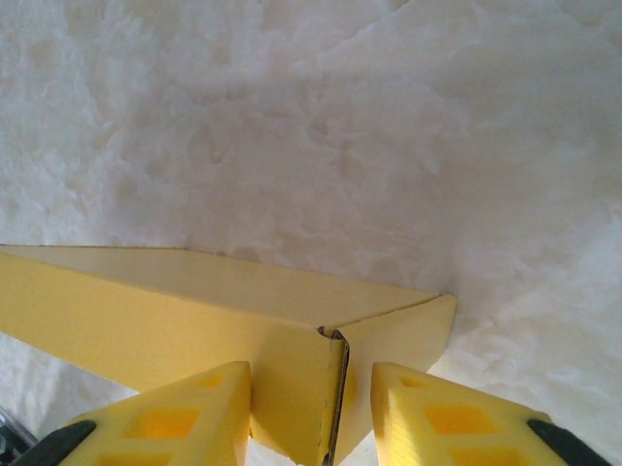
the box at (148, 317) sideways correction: Left 5.1cm.
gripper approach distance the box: 2.6cm.
